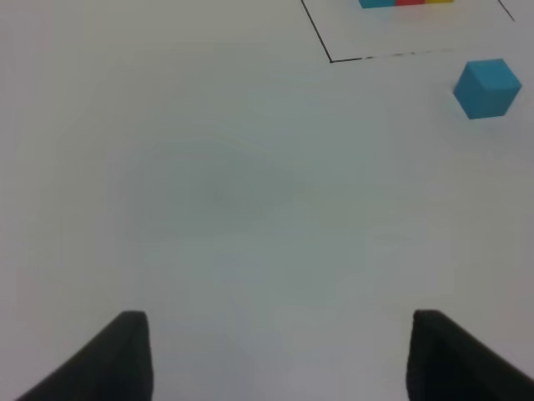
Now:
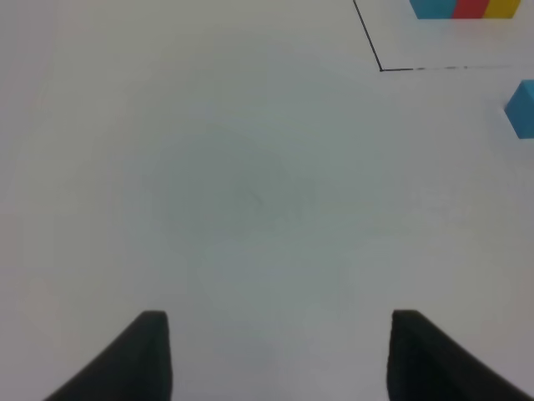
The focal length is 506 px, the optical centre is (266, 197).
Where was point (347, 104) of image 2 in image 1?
[302, 98]
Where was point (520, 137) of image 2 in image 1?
[470, 118]
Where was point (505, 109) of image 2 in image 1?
[453, 91]
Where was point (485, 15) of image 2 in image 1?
[426, 1]
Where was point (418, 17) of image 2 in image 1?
[364, 9]
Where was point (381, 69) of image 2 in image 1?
[331, 61]
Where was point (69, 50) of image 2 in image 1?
[15, 63]
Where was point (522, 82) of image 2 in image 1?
[468, 64]
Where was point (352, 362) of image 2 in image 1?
[328, 349]
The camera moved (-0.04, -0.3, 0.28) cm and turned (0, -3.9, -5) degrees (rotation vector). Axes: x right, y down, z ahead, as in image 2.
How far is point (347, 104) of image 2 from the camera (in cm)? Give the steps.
Same point in image 1: (302, 98)
Lens distortion: small
Corrected for the turn = (302, 98) rotated by (0, 3.9, 5) degrees = (345, 102)
Disparity in x = 345 − 347 = -2 px, too small to triangulate
Depth by eye ≈ 51.4 cm
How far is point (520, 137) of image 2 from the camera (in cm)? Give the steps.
Same point in image 1: (470, 118)
Lens distortion: small
Corrected for the turn = (470, 118) rotated by (0, 3.9, 5) degrees = (518, 136)
Disparity in x = 518 − 520 = -2 px, too small to triangulate
Depth by eye ≈ 50.6 cm
